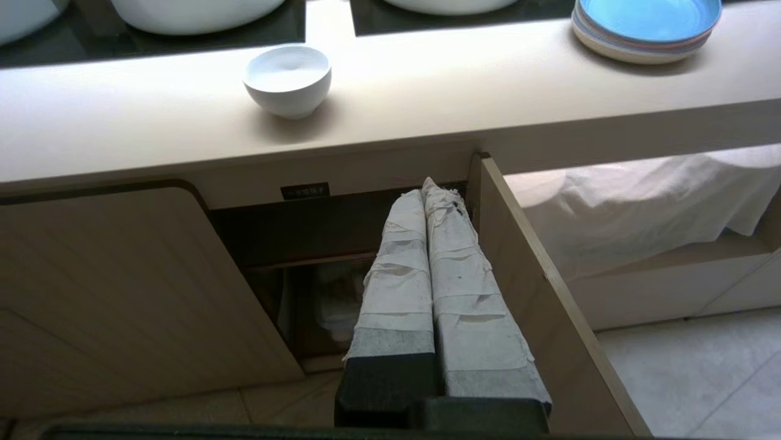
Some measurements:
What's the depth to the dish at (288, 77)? 55cm
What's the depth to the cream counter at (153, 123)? 54cm
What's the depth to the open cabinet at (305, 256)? 92cm
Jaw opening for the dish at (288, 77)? 11cm
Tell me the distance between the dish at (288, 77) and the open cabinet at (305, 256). 47cm
